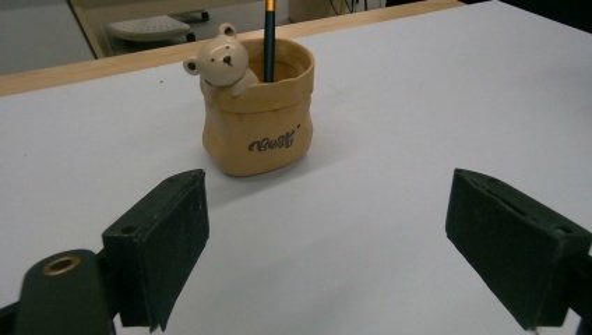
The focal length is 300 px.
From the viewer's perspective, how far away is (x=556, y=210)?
21.7cm

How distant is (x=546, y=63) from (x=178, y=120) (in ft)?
1.452

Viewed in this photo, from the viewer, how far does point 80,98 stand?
0.978ft

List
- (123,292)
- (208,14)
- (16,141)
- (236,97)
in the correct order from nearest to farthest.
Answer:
(123,292) → (236,97) → (16,141) → (208,14)

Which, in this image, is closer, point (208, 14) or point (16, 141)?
point (16, 141)

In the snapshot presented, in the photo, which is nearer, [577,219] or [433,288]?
[433,288]

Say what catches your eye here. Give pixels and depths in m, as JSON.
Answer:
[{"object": "dark pencil", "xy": [270, 38], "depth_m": 0.198}]

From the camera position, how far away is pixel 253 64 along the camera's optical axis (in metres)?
0.226

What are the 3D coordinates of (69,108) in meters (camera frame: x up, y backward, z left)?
(0.056, -0.287, 0.217)

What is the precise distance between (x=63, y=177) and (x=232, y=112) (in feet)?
0.479

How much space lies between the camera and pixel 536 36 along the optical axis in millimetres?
434

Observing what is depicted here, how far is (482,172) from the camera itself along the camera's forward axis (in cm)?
24.2

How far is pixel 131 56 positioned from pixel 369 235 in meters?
0.390

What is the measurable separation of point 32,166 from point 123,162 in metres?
0.068

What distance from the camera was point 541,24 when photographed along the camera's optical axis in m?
0.468

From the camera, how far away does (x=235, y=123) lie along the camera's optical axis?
19.6 centimetres

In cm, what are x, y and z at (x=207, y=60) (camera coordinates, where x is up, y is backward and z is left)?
(5.7, -16.2, 4.8)

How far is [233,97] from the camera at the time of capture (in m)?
0.182
